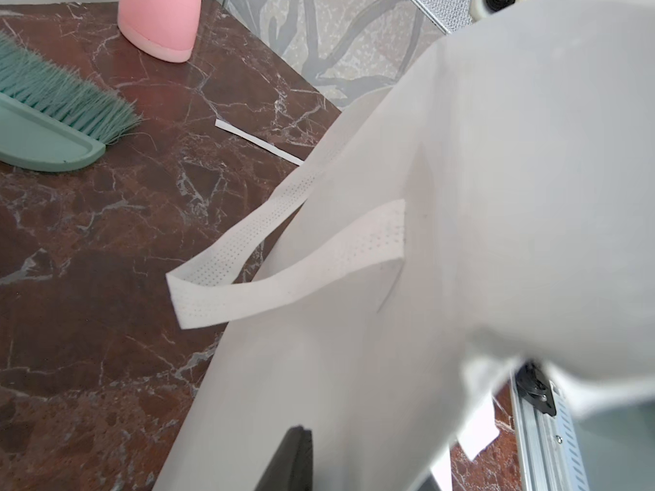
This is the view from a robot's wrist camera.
**Question:** Which is nearer in depth, the point at (198,93) or the point at (130,86)?
**Answer:** the point at (130,86)

**Question:** Depth-wise, which is further back, the point at (145,180) or the point at (31,247)?
**Answer:** the point at (145,180)

**Question:** Does the camera see the point at (11,53) at a greater distance than the point at (184,102)? (yes/no)
**Answer:** no

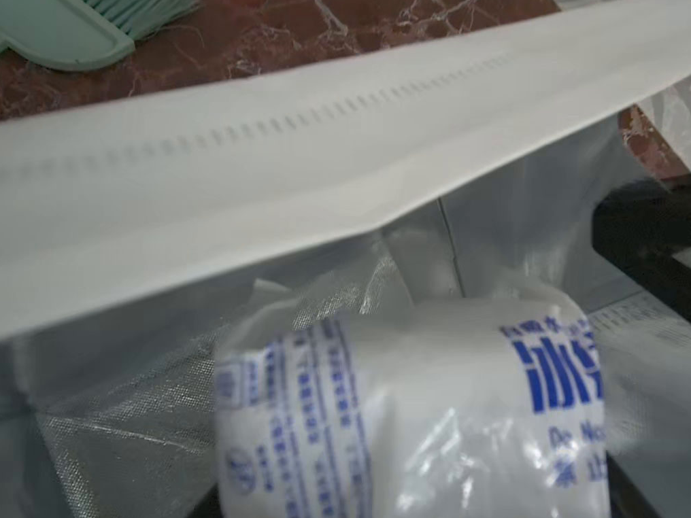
**Question:** Depth-wise, which is further back, the point at (160,54) or the point at (385,491)?
**Answer:** the point at (160,54)

**Question:** Does the camera see the point at (568,437) at a greater distance than the point at (664,124)? (yes/no)
**Answer:** no

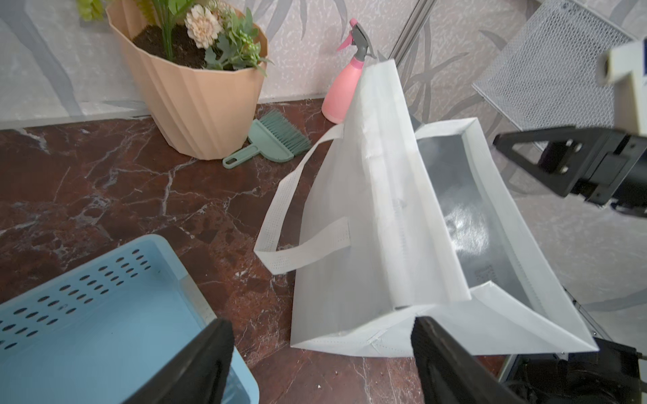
**Question:** Depth-wise, which is further back, the point at (271,92) or the point at (233,91)?
**Answer:** the point at (271,92)

**Question:** Does the camera see the point at (238,173) at a greater distance than the point at (238,34)? (yes/no)
**Answer:** yes

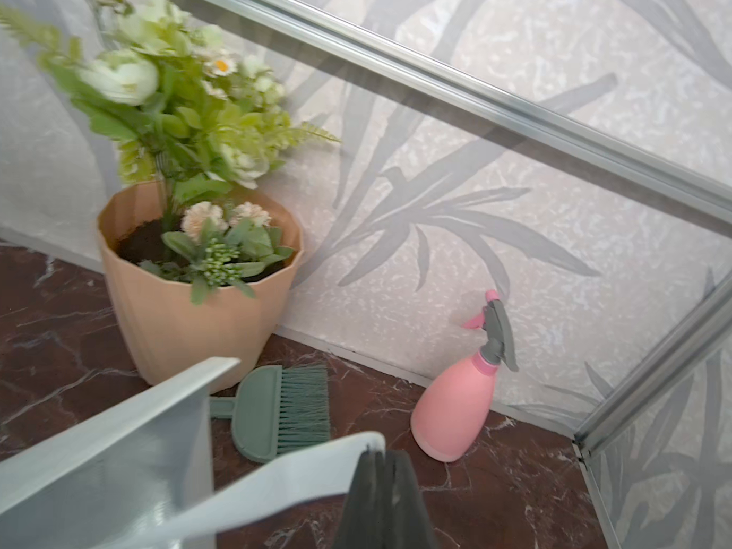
**Question:** Does the camera see the point at (479,414) at a greater distance than the point at (190,139)? (yes/no)
**Answer:** yes

